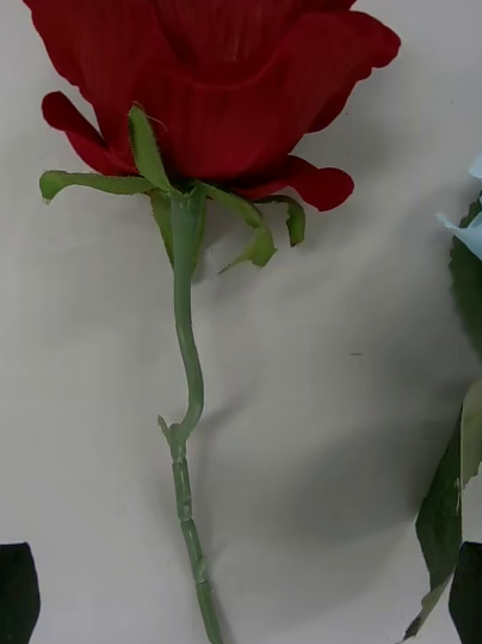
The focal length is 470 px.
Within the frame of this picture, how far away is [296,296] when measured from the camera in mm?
168

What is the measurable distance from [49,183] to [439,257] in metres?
0.132

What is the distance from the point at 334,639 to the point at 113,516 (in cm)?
11.2

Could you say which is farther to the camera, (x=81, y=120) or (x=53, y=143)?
(x=53, y=143)

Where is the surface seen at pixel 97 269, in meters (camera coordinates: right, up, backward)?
(-0.049, 0.018, -0.160)

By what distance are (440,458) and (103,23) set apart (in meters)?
0.182

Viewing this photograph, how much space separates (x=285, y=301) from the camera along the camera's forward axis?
16.8 cm

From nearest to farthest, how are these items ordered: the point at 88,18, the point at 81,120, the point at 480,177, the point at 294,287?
the point at 88,18 → the point at 81,120 → the point at 480,177 → the point at 294,287

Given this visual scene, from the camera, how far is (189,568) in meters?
0.187

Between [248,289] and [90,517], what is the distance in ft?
0.349

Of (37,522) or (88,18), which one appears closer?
(88,18)

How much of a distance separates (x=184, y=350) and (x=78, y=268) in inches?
1.80

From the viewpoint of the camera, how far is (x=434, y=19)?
0.503ft

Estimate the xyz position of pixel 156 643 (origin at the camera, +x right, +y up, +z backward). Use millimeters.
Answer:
(-35, -134, -193)

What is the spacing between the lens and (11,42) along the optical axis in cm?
14.4

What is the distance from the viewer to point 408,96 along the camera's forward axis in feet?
0.516

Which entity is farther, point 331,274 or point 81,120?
point 331,274

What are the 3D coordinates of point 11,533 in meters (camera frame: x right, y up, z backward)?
(-0.088, -0.081, -0.177)

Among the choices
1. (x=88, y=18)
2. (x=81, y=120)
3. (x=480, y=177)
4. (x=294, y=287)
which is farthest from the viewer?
(x=294, y=287)

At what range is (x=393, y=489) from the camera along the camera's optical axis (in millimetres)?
187

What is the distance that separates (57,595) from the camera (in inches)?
7.26

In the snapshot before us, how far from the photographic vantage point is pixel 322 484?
18.4 cm

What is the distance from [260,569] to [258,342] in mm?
96
